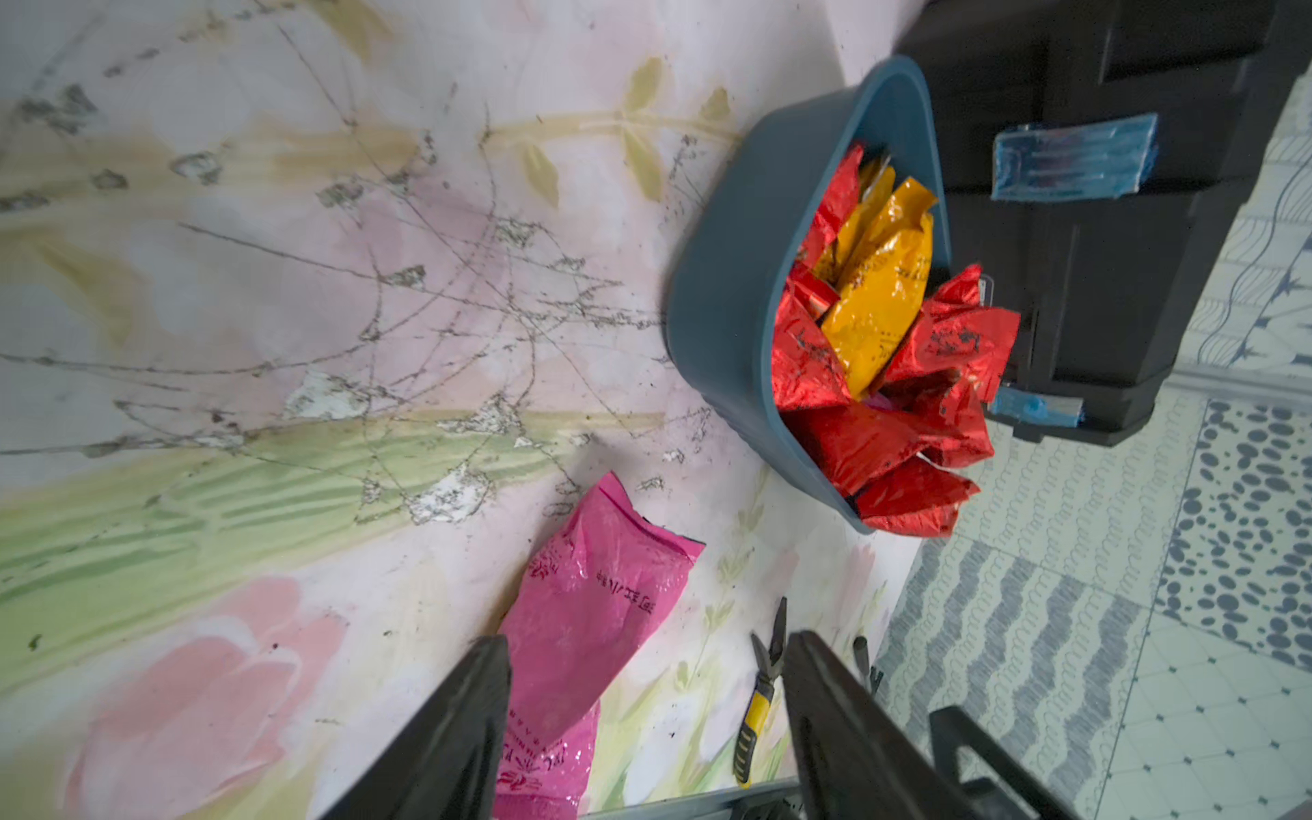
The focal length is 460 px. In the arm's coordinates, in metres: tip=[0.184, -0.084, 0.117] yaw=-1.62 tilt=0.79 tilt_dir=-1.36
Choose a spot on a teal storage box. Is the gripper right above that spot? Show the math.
Teal storage box: at (723, 297)
Where the gripper would land: (449, 489)
Error right in the image ≈ 0.097 m
Error up in the image ≈ 0.060 m
Image right, in the arm's axes = (cos(yaw), sin(yaw)) = (cos(-1.62), sin(-1.62)) = (-0.049, -0.999)
Image up, in the arm's axes = (-sin(yaw), cos(yaw)) = (0.999, -0.049)
Move = error right × image right + error up × image up = 0.097 × (-0.049, -0.999) + 0.060 × (0.999, -0.049) = (0.055, -0.100) m
New position = tip + move = (0.184, -0.084) + (0.055, -0.100) = (0.239, -0.184) m
Distance to move = √(0.055² + (-0.100)²) = 0.114 m
Lined up (within 0.02 m)? 0.114 ≥ 0.02, so no
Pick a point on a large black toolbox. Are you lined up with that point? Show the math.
Large black toolbox: at (1099, 214)
Where the gripper would land: (449, 489)
Error right in the image ≈ 0.367 m
Error up in the image ≈ 0.099 m
Image right, in the arm's axes = (cos(yaw), sin(yaw)) = (cos(-1.62), sin(-1.62)) = (-0.049, -0.999)
Image up, in the arm's axes = (-sin(yaw), cos(yaw)) = (0.999, -0.049)
Move = error right × image right + error up × image up = 0.367 × (-0.049, -0.999) + 0.099 × (0.999, -0.049) = (0.081, -0.371) m
New position = tip + move = (0.184, -0.084) + (0.081, -0.371) = (0.265, -0.455) m
Distance to move = √(0.081² + (-0.371)²) = 0.380 m
Lined up (within 0.02 m)? 0.380 ≥ 0.02, so no
